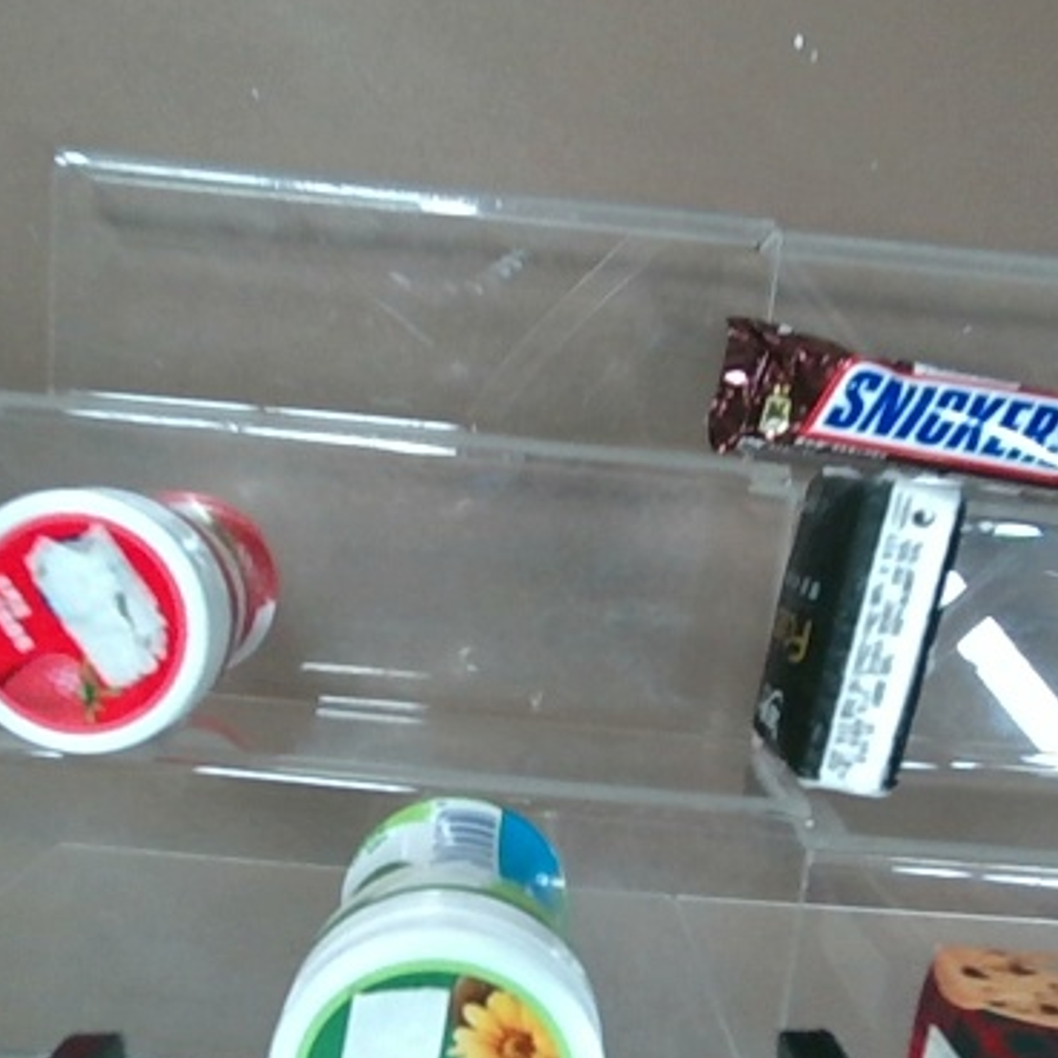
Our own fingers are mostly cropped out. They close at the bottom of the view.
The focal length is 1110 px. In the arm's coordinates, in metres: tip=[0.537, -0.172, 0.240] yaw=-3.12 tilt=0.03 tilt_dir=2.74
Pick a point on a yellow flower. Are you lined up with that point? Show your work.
Yellow flower: at (503, 1047)
Going straight down, the gripper lands at: (461, 981)
Gap right in the picture ≈ 0.006 m
Gap up in the picture ≈ -0.011 m
Picture right, in the arm's axes = (cos(yaw), sin(yaw)) = (cos(-3.12), sin(-3.12)) = (-1.000, -0.022)
Picture up, in the arm's axes = (-sin(yaw), cos(yaw)) = (0.022, -1.000)
Move = gap right × picture right + gap up × picture up = 0.006 × (-1.000, -0.022) + (-0.011) × (0.022, -1.000) = (-0.006, 0.011) m
Target = tip + move = (0.537, -0.172) + (-0.006, 0.011) = (0.531, -0.161) m
Length of the move = √((-0.006)² + 0.011²) = 0.013 m
Lined up (within 0.02 m)? 0.013 < 0.02, so yes
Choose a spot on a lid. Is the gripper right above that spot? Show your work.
Lid: at (84, 606)
Going straight down, the gripper lands at: (461, 981)
Gap right in the picture ≈ -0.077 m
Gap up in the picture ≈ 0.057 m
Picture right, in the arm's axes = (cos(yaw), sin(yaw)) = (cos(-3.12), sin(-3.12)) = (-1.000, -0.022)
Picture up, in the arm's axes = (-sin(yaw), cos(yaw)) = (0.022, -1.000)
Move = gap right × picture right + gap up × picture up = -0.077 × (-1.000, -0.022) + 0.057 × (0.022, -1.000) = (0.078, -0.055) m
Target = tip + move = (0.537, -0.172) + (0.078, -0.055) = (0.615, -0.227) m
Length of the move = √(0.078² + (-0.055)²) = 0.095 m
Lined up (within 0.02 m)? 0.095 ≥ 0.02, so no
